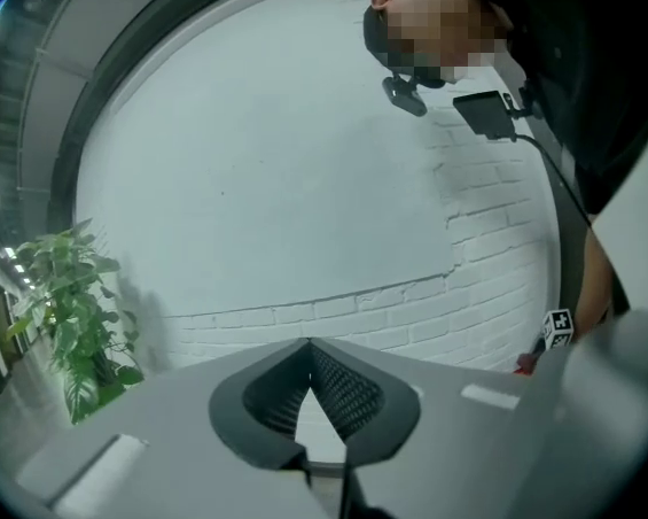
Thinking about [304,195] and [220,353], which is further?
[220,353]

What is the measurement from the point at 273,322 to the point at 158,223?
55.5 cm

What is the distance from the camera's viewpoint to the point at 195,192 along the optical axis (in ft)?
1.455

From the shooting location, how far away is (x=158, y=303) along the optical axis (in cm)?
52.1

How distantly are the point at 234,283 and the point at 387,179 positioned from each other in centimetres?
49.8

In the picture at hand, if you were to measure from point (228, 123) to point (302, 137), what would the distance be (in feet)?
0.826

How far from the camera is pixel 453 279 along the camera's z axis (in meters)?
0.406

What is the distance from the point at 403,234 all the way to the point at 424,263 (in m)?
0.094

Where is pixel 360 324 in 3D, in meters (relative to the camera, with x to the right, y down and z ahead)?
(0.100, 0.175, 0.449)

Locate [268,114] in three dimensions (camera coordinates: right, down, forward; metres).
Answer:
(-0.151, -0.411, 0.391)

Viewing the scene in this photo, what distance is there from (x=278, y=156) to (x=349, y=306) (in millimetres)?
435

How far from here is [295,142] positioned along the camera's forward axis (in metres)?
0.397

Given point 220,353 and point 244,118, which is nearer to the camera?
point 244,118

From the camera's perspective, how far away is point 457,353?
408 mm

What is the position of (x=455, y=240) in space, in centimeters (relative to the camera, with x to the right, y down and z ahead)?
(34.5, -4.9, 39.4)

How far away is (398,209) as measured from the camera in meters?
0.400

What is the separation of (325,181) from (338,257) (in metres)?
0.191

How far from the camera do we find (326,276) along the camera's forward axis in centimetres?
43.7

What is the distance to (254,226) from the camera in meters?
0.438

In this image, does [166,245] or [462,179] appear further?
[166,245]

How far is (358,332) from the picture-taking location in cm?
45.3
